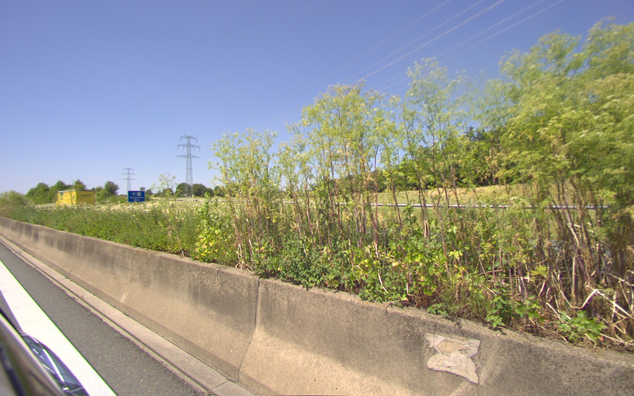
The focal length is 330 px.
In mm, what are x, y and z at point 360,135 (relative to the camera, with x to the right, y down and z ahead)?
(403, -497, 2735)

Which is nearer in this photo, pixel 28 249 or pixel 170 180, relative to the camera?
pixel 170 180

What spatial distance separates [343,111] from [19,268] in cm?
911

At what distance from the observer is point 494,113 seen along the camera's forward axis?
89.9 inches

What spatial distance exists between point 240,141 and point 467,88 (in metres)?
2.21

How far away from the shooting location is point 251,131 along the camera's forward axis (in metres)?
3.43

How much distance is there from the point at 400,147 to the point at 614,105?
3.82ft

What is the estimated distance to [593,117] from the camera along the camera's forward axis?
1631mm

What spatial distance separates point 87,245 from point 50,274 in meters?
1.77

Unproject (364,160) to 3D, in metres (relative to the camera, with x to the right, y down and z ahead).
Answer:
(0.41, -0.28, 2.58)

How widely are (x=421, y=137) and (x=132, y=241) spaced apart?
4.88m

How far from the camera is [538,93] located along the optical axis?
2266 mm

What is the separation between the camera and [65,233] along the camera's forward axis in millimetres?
7912

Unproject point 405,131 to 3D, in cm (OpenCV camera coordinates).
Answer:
(73, -49, 255)

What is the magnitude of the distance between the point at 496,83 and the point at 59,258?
368 inches

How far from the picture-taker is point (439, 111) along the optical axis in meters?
2.19

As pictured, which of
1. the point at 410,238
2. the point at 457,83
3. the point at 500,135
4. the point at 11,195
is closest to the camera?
the point at 457,83

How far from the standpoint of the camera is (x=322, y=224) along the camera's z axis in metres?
3.46

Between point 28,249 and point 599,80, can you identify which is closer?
point 599,80

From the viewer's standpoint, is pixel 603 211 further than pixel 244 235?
No

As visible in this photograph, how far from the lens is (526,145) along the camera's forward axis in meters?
2.33

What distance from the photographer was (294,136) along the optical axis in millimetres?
2863

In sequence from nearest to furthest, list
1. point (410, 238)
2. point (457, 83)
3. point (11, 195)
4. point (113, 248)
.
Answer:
point (457, 83), point (410, 238), point (113, 248), point (11, 195)
